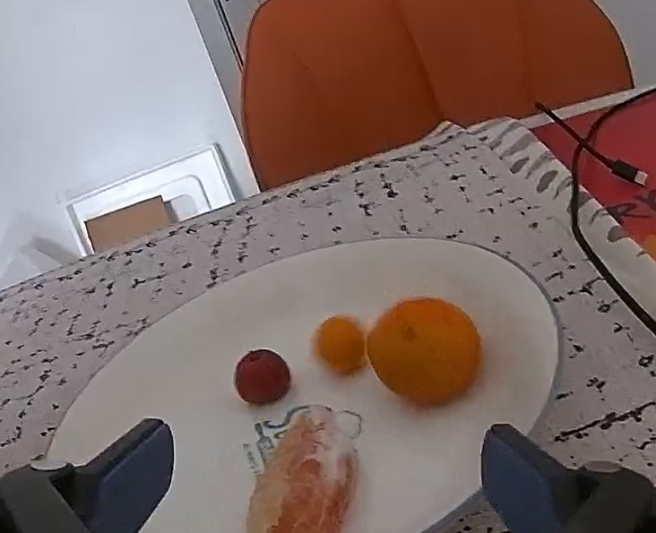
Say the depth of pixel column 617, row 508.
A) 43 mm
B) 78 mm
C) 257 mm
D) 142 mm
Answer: B
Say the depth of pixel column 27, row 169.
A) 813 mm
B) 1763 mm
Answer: B
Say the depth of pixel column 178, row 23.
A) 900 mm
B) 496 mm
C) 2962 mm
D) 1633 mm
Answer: D
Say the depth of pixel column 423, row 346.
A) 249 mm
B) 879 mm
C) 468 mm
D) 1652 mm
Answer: A
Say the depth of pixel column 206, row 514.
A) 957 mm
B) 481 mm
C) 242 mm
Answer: C
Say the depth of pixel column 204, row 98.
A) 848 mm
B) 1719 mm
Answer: B
